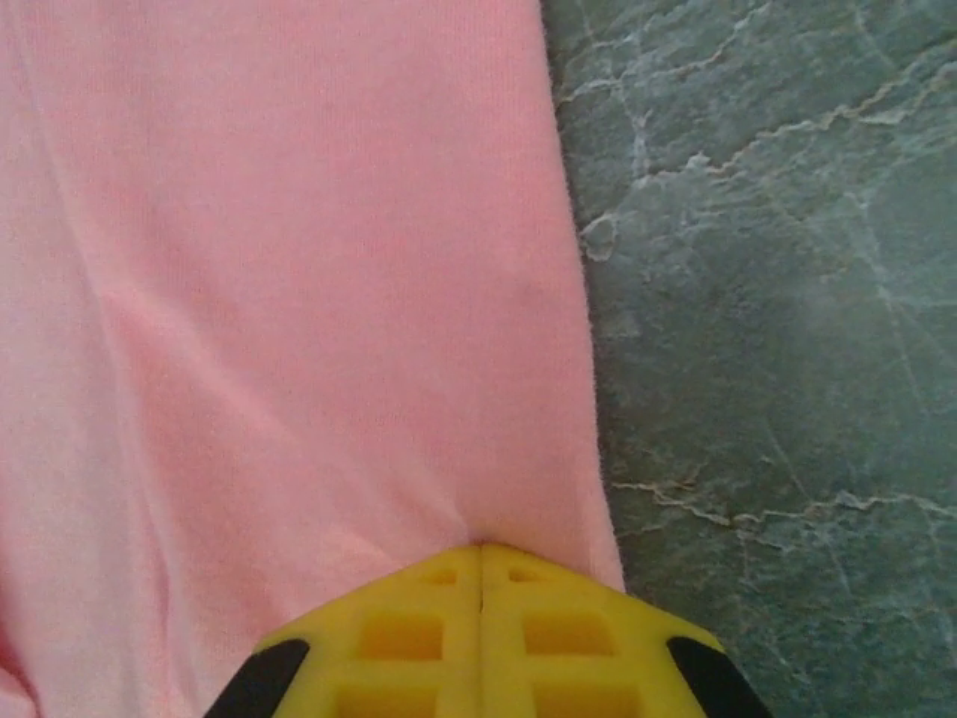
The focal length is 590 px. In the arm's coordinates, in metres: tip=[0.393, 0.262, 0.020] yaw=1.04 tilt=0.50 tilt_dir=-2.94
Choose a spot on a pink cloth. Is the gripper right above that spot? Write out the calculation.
Pink cloth: at (296, 358)
Where the gripper would land: (487, 574)
Gap right in the picture ≈ -0.032 m
Gap up in the picture ≈ 0.035 m
Picture right, in the arm's axes = (cos(yaw), sin(yaw)) = (cos(1.04), sin(1.04)) = (0.506, 0.862)
Picture up, in the arm's axes = (-sin(yaw), cos(yaw)) = (-0.862, 0.506)
Move = gap right × picture right + gap up × picture up = -0.032 × (0.506, 0.862) + 0.035 × (-0.862, 0.506) = (-0.046, -0.010) m
New position = tip + move = (0.393, 0.262) + (-0.046, -0.010) = (0.347, 0.252) m
Length of the move = √((-0.046)² + (-0.010)²) = 0.047 m
Lined up (within 0.02 m)? 0.047 ≥ 0.02, so no
